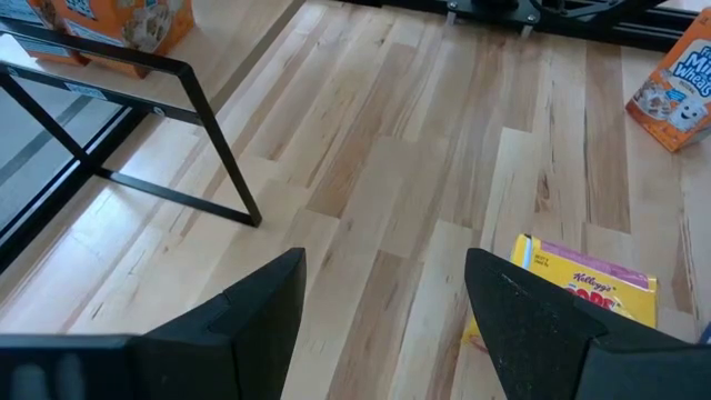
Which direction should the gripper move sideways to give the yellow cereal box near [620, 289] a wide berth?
left

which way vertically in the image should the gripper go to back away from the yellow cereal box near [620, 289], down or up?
up

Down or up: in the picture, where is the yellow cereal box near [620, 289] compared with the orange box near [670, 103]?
down

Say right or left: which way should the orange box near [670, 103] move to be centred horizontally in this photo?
left

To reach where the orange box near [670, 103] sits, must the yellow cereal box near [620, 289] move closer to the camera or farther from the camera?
farther

